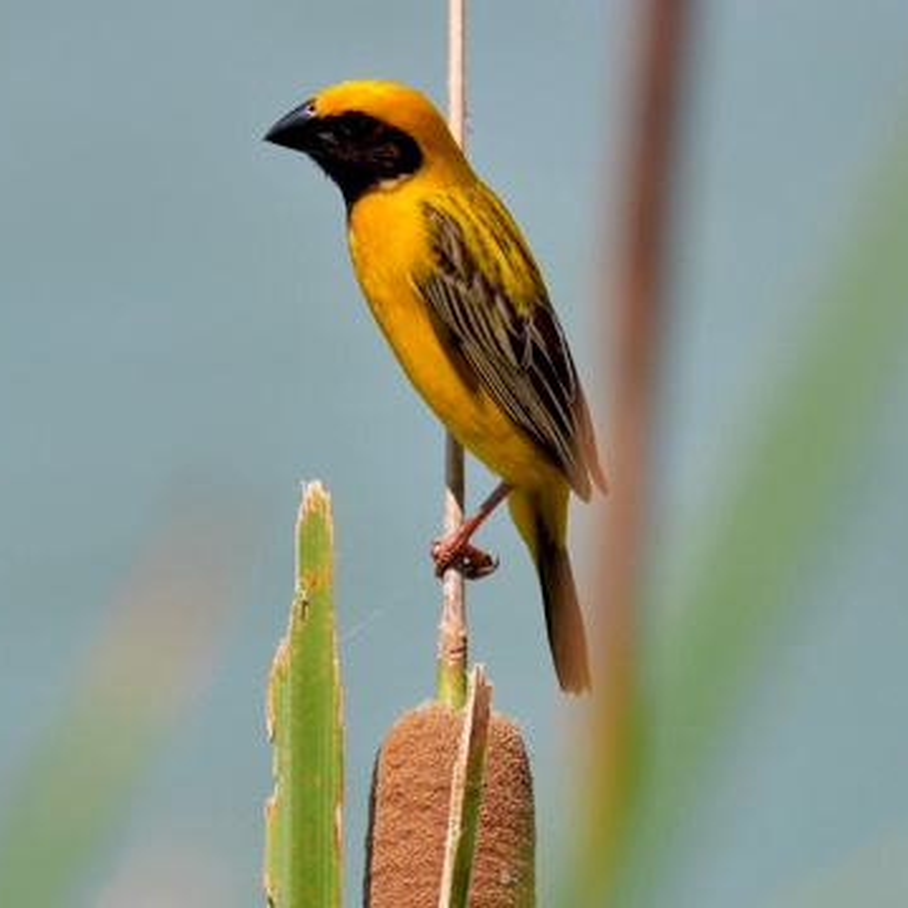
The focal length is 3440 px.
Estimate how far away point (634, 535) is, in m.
0.375
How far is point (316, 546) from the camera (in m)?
0.508
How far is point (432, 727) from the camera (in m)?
0.537
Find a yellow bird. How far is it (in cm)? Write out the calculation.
Pixel: (462, 324)
Edge pixels: (356, 81), (588, 682)
Size in the image = √((588 - 356)² + (682 - 81)²) = 644 px
Actual size ≈ 14.2 cm
Depth = focal length · actual size / size in the image = 3440 · 14.2 / 644 = 75.9 cm
